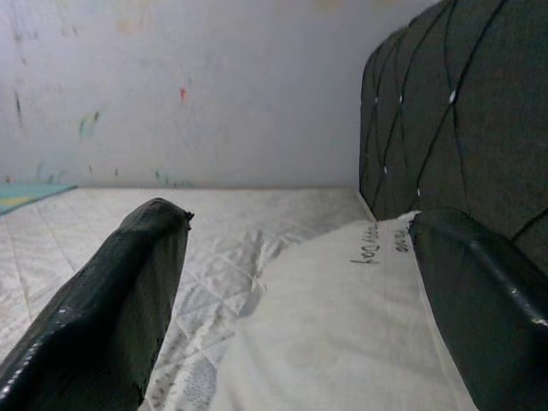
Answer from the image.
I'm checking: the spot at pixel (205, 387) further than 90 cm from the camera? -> No.
